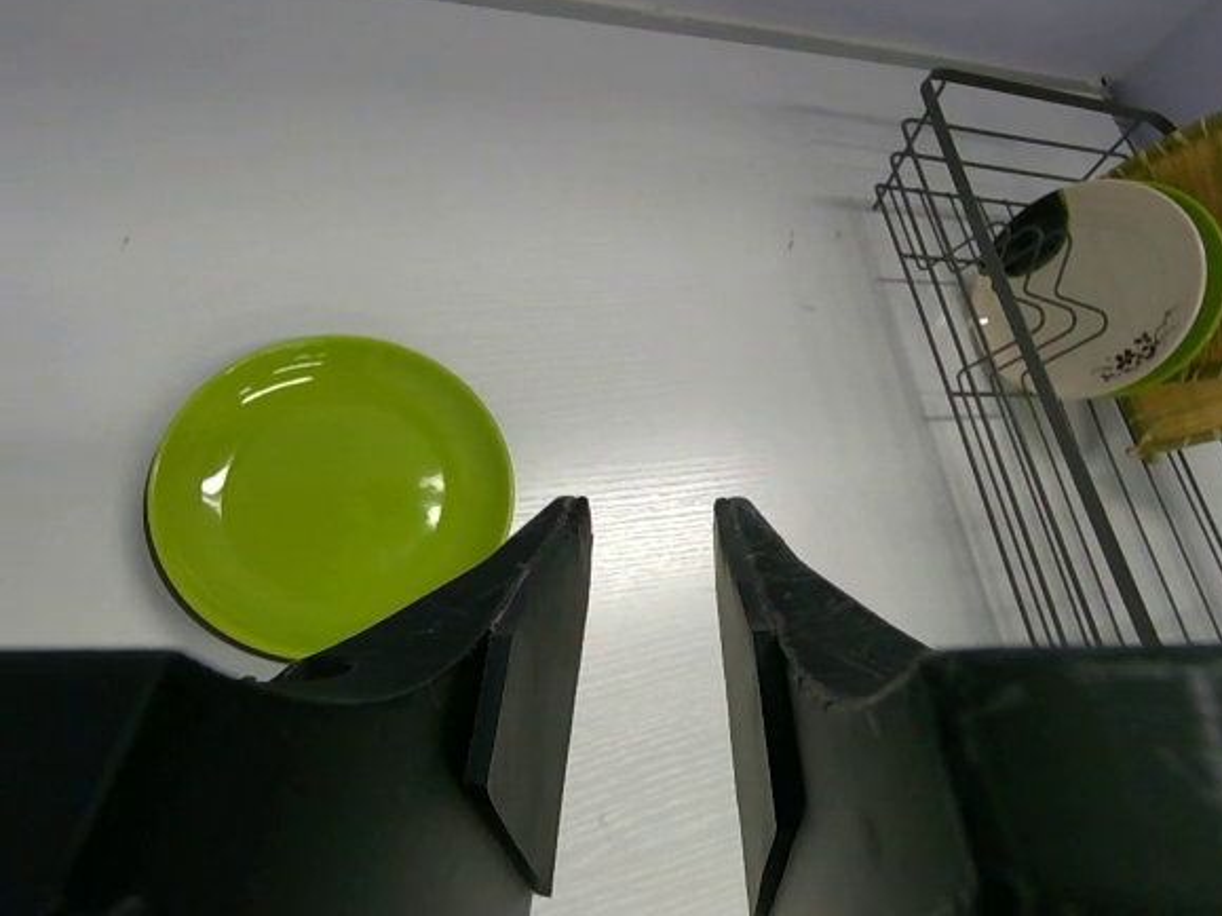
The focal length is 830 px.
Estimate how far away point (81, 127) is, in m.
0.409
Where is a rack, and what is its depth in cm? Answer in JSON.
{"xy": [1212, 545], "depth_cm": 59.3}
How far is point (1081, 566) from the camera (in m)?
0.537
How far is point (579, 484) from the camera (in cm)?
42.4
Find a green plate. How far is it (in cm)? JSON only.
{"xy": [330, 478], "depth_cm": 37.1}
